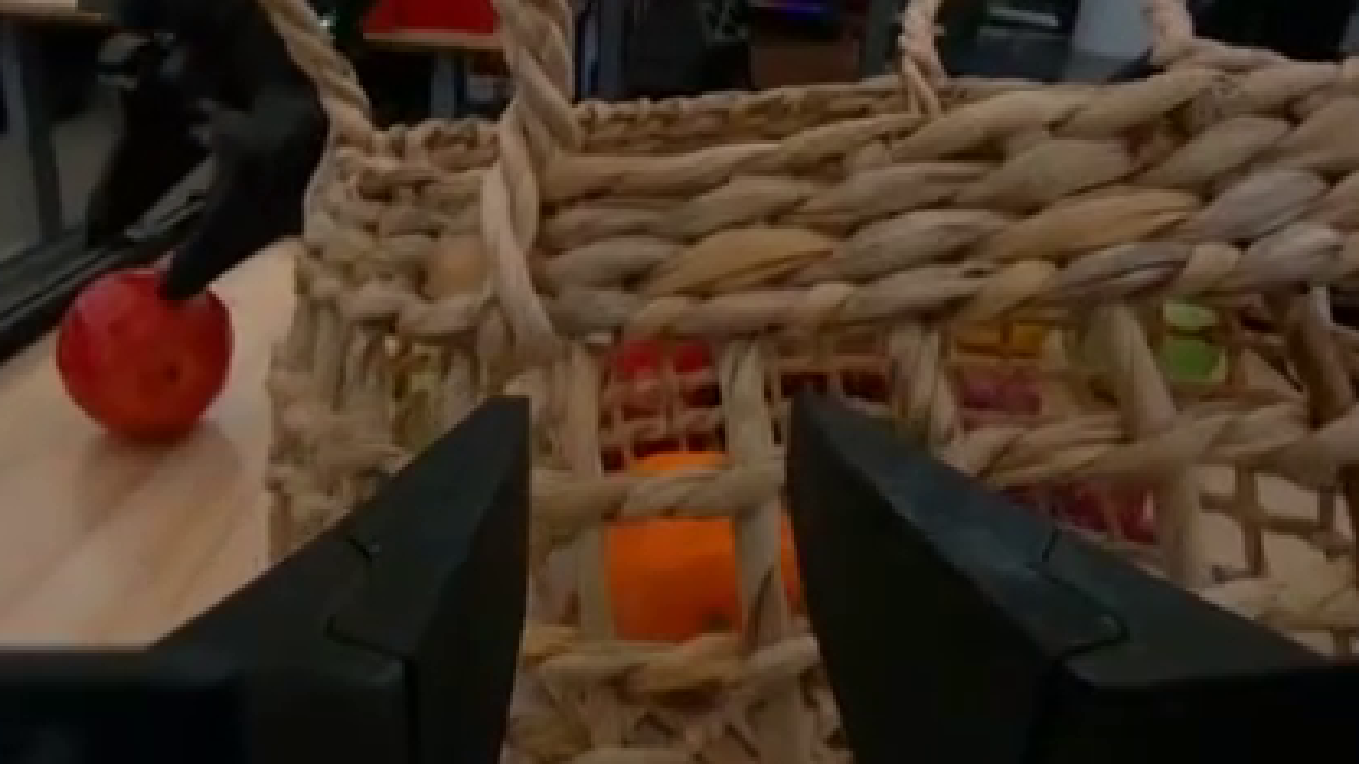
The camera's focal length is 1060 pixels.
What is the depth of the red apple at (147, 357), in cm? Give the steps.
True size: about 7.6 cm
Edge pixels: (62, 322), (222, 388)
Size in the image = sqrt((222 - 62)^2 + (388 - 322)^2) = 173 px
Depth = focal length * true size / size in the image = 1060 * 7.6 / 173 = 46.6 cm
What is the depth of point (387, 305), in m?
0.17
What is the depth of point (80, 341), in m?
0.47
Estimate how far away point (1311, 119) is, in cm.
14.6
